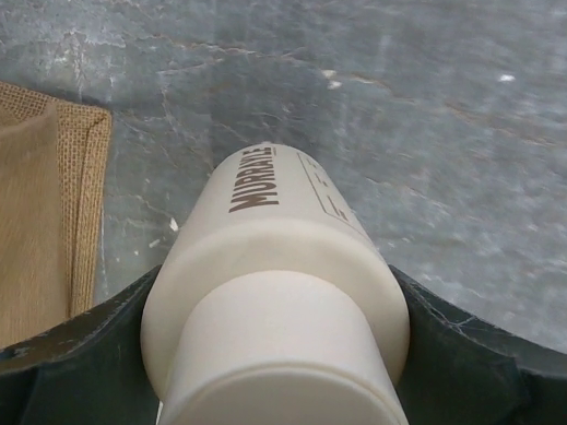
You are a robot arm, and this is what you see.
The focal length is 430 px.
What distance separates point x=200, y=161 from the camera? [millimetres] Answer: It's about 254 millimetres away.
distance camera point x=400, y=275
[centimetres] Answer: Point x=400, y=275 sits about 13.4 centimetres away.
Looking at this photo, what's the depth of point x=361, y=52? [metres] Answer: 0.246 metres, roughly.
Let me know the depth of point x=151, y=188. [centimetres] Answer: The camera is 25.6 centimetres from point x=151, y=188.
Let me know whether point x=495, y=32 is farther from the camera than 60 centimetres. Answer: No.
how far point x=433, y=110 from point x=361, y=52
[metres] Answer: Around 0.057 metres, point to point.
